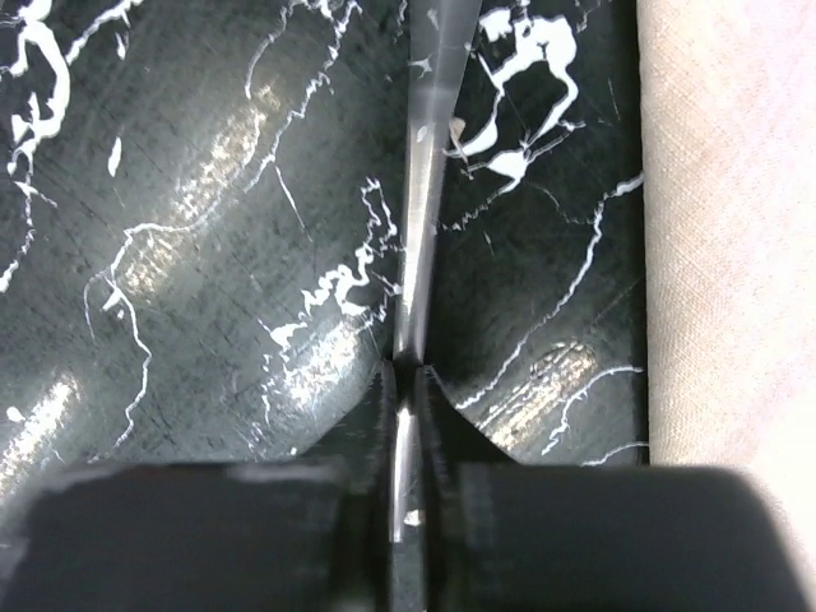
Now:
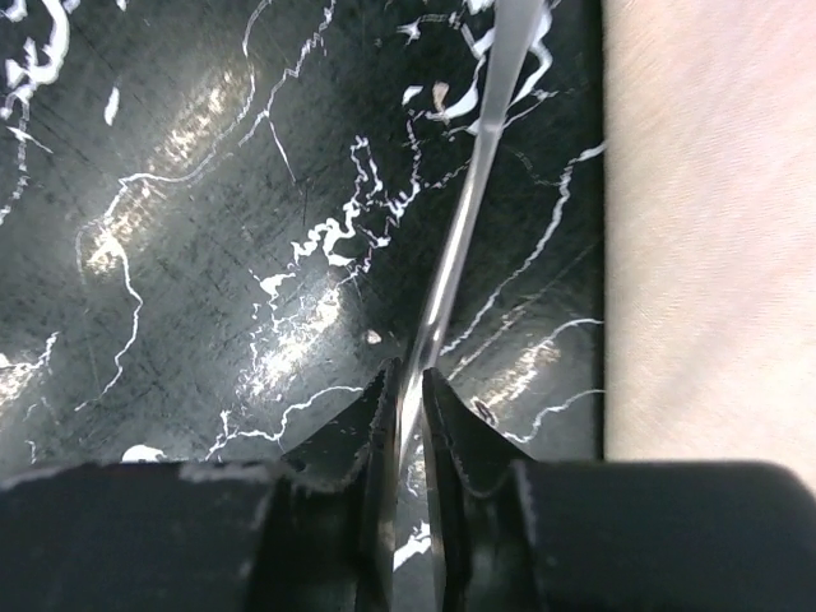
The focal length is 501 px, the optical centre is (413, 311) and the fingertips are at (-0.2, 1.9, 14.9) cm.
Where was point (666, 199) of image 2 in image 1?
[714, 240]
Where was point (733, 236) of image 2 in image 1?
[796, 276]
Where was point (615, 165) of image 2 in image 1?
[654, 202]
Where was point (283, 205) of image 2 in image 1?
[292, 253]
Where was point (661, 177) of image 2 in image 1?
[708, 216]
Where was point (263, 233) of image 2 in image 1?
[272, 282]
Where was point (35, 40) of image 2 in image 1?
[37, 93]
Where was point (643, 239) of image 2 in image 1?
[689, 284]
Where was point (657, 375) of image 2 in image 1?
[707, 430]
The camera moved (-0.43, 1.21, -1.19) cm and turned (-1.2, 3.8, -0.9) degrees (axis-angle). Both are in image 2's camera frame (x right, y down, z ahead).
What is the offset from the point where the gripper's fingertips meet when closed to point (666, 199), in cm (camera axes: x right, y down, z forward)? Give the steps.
In image 1: (714, 240)
Lens distortion: small
Without the rotation = (714, 240) rotated by (1.2, -3.8, 0.9) degrees = (672, 236)
Parallax in y = 236 - 199 = 37 px
Pixels from centre = 236 - 311 = -75 px
Depth = (focal length × move down - pixels from centre × move ahead) / parallax = (501 × 1.21 - (-75) × (-1.19)) / 37 = (606.21 - 89.25) / 37 = 516.96 / 37 = 14.0 cm
Right of the camera = (x - centre x) × depth / focal length = (666 - 413) × 14.0 / 501 = 7.1 cm
Down from the camera = (y - centre y) × depth / focal length = (199 - 311) × 14.0 / 501 = -3.1 cm
From the fingertips = (right, down, depth) - fingertips = (7.1, -3.1, 14.0) - (-0.2, 1.9, 14.9) = (7.3, -5.0, -0.9) cm
Is that point where the fingertips would close? no
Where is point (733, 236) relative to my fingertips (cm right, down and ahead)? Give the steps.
In image 1: (796, 276)
Lens distortion: small
Without the rotation = (796, 276) rotated by (1.2, -3.8, 0.9) degrees = (747, 273)
Parallax in y = 273 - 236 = 37 px
Pixels from centre = 273 - 311 = -38 px
Depth = (focal length × move down - pixels from centre × move ahead) / parallax = (501 × 1.21 - (-38) × (-1.19)) / 37 = (606.21 - 45.22) / 37 = 560.99 / 37 = 15.2 cm
Right of the camera ≈ 9.9 cm
Down from the camera ≈ -2.3 cm
From the fingertips = (right, down, depth) - fingertips = (9.9, -2.3, 15.2) - (-0.2, 1.9, 14.9) = (10.1, -4.2, 0.3) cm
Is that point where the fingertips would close? no
